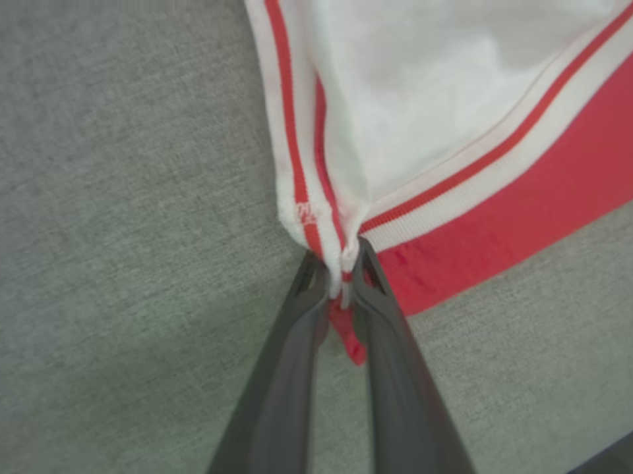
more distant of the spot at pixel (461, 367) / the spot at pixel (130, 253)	The spot at pixel (461, 367).
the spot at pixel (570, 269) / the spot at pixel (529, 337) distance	1.2 in.
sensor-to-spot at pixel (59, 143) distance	3.5 in.
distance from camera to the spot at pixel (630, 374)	5.5 in.
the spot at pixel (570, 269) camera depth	4.6 in.
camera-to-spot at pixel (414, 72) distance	3.5 in.
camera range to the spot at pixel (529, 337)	4.8 in.
